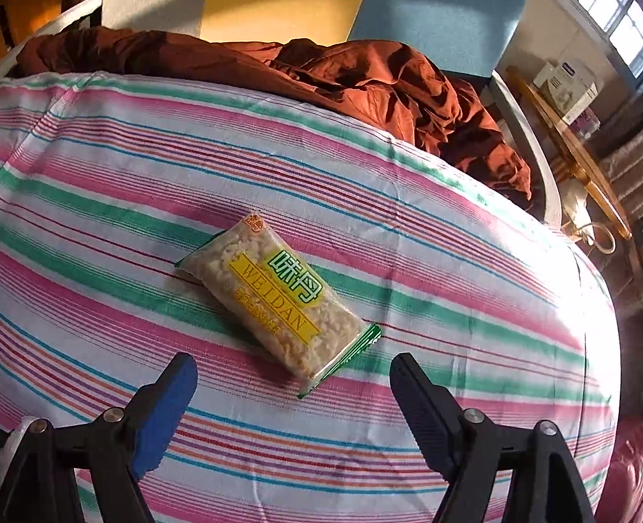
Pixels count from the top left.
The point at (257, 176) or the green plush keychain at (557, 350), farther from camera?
I can't see the green plush keychain here.
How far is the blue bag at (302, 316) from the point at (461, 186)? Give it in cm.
I can't tell, because I don't see any blue bag.
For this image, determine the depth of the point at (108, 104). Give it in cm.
18.3 cm
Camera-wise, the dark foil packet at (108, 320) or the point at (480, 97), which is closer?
The camera can't see the dark foil packet from here.
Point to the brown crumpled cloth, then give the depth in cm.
(347, 73), 31.8 cm
